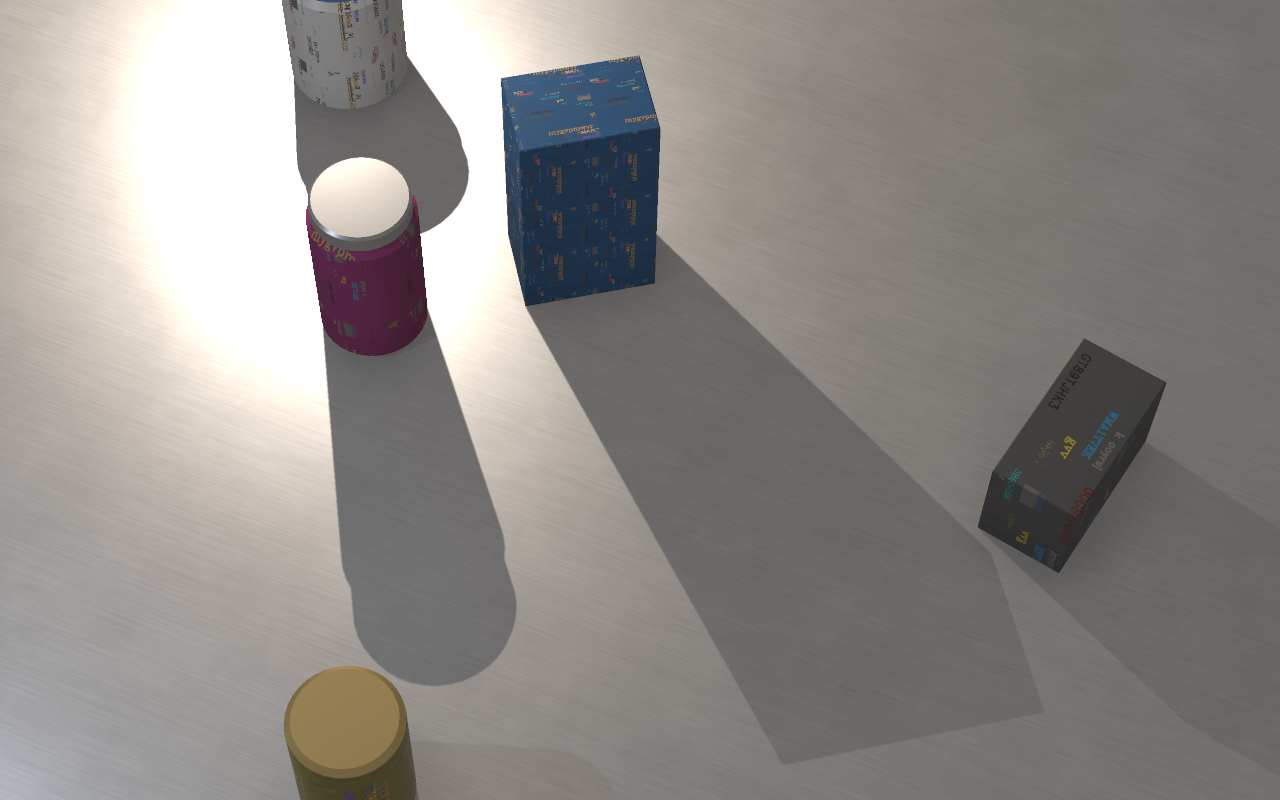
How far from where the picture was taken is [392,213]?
1.71 metres

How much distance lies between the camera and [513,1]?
198.8cm

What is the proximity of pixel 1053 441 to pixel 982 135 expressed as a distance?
0.32 metres

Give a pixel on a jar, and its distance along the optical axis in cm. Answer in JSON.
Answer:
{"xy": [367, 256], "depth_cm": 170.8}

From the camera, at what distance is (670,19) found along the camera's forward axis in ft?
6.50

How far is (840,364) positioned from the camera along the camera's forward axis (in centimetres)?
181.8

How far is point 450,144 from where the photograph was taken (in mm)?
1914

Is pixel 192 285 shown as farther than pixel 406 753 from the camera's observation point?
Yes

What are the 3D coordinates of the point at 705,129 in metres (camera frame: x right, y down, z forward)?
(0.049, -0.203, 1.926)

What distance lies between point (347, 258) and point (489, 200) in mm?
205

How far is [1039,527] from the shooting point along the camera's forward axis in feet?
5.59

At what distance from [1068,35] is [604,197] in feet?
1.47

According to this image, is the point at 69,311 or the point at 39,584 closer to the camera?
the point at 39,584

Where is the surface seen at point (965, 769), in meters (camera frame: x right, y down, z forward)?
(0.210, 0.238, 1.657)

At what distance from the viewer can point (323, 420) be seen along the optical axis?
1787 mm

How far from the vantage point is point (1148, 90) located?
1.95 metres

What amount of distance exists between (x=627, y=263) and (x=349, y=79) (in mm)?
258

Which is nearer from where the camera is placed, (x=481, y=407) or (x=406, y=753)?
(x=406, y=753)
